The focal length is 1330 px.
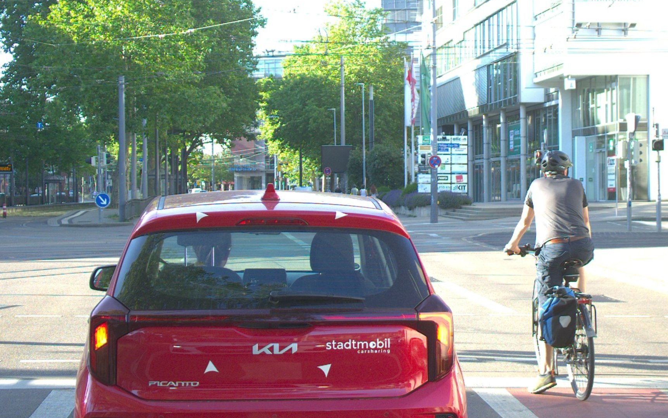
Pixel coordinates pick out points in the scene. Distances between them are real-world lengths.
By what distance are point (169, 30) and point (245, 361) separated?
192 feet

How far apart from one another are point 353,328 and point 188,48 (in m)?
59.1

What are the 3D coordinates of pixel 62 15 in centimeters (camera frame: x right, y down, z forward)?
(-1308, -924, 6403)

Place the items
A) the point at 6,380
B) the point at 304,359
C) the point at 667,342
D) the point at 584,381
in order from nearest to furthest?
the point at 304,359 < the point at 584,381 < the point at 6,380 < the point at 667,342

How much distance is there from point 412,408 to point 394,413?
0.08 m

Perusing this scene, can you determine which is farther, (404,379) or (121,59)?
(121,59)

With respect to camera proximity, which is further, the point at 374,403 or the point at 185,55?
the point at 185,55

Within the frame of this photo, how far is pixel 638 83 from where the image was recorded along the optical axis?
220 feet

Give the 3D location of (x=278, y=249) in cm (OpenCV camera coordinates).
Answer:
(-22, 16, 527)

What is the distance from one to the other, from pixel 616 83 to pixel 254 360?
6580 cm

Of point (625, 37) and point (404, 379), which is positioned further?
point (625, 37)

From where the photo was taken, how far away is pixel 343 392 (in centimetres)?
512

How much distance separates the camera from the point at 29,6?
78.0 meters

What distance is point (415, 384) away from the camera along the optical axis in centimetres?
515

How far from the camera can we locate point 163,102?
64.0 m

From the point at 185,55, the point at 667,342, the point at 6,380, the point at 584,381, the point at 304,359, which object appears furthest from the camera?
the point at 185,55

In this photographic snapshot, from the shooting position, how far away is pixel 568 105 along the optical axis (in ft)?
256

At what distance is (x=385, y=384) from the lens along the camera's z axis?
5138 mm

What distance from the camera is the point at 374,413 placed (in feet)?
16.7

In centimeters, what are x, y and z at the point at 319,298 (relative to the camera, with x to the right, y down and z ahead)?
(-6, 38, 575)

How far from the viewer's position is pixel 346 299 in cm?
517

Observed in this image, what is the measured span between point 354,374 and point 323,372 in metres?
0.12

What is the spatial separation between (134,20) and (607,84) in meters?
25.2
